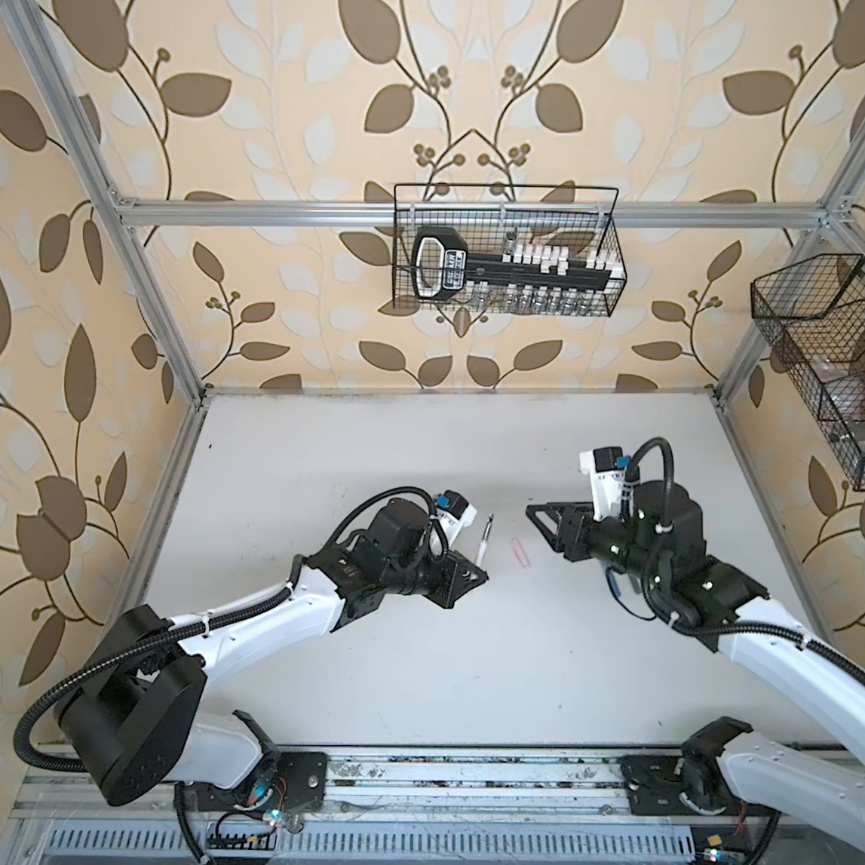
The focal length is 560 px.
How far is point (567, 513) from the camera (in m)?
0.696
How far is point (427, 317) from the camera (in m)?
1.118
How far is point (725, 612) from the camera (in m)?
0.543
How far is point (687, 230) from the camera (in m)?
0.976
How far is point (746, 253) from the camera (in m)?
1.004
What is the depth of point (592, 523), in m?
0.691
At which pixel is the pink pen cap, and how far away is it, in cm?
(520, 553), 96.9 cm
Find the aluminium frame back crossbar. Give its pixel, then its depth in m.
(121, 211), 0.923 m
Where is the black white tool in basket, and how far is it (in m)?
(442, 264), 0.847 m
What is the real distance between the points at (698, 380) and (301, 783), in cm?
110.0
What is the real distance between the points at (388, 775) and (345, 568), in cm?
34.6
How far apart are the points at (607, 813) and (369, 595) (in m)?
0.447
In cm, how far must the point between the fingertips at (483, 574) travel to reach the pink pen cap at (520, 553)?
17.9
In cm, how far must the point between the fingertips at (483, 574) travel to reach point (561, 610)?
17.8
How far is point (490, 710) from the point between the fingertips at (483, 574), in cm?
20.3
